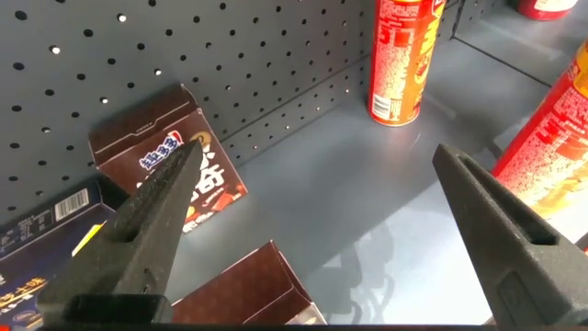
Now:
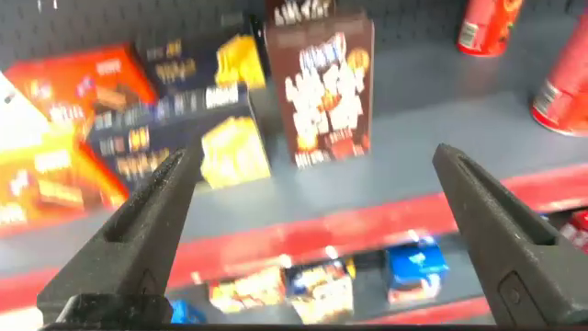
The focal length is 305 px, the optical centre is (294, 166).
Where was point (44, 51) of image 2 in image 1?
out of view
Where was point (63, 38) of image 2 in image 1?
out of view
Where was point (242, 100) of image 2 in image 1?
out of view
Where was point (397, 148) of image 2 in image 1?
[366, 317]
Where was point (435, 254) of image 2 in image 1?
hidden
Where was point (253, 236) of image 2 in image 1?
out of view
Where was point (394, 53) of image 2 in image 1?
[307, 142]
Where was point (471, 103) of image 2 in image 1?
[420, 207]
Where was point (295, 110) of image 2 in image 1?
out of view
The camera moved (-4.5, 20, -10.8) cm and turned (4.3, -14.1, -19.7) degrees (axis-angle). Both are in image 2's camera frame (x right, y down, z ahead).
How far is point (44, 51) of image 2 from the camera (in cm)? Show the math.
In image 1: out of view, so can't triangulate
Depth by eye ≈ 42.3 cm
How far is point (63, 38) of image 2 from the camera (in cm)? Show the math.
In image 1: out of view, so can't triangulate
Depth by eye ≈ 41.5 cm
